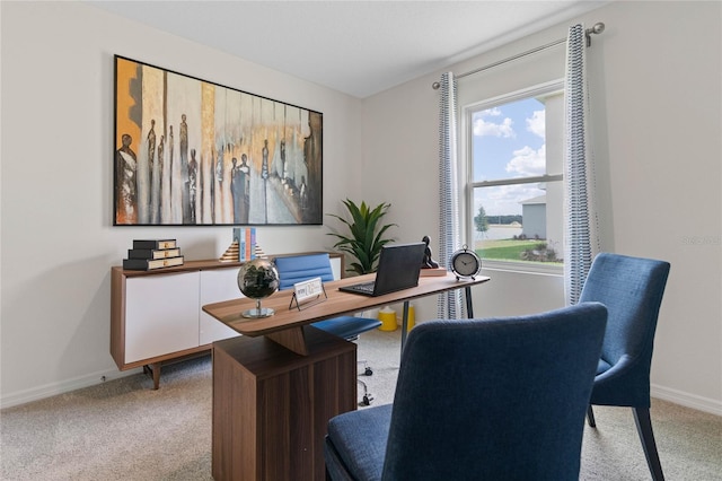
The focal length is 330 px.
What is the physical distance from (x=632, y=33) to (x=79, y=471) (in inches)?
160

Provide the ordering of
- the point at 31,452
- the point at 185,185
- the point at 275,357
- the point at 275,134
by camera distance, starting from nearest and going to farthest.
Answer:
1. the point at 275,357
2. the point at 31,452
3. the point at 185,185
4. the point at 275,134

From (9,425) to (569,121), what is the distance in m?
4.02

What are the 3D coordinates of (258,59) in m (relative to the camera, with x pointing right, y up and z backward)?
(-0.96, 1.71, -3.13)

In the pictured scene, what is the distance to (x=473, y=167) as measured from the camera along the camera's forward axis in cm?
324

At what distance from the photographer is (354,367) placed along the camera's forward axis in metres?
1.44

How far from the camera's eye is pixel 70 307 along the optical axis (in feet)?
7.49

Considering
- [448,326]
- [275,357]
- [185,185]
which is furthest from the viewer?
[185,185]

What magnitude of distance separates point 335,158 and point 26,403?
3258mm

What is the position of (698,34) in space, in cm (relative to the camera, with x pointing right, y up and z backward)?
(206, 125, -202)

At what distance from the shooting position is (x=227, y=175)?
2971 millimetres

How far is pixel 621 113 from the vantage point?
7.57 feet

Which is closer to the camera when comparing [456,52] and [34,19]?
[34,19]

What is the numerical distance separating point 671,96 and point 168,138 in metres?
3.55

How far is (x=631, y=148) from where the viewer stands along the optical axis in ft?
7.44

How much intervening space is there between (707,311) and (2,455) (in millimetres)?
3947

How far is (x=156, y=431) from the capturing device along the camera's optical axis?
1823 mm

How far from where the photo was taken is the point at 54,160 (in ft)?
7.22

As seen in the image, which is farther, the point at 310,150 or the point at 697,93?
the point at 310,150

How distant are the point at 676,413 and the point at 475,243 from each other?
1768 mm

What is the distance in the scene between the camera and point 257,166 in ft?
10.4

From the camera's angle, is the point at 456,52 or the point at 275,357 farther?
the point at 456,52

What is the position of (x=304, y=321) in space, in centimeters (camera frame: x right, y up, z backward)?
(-21, -30, -123)
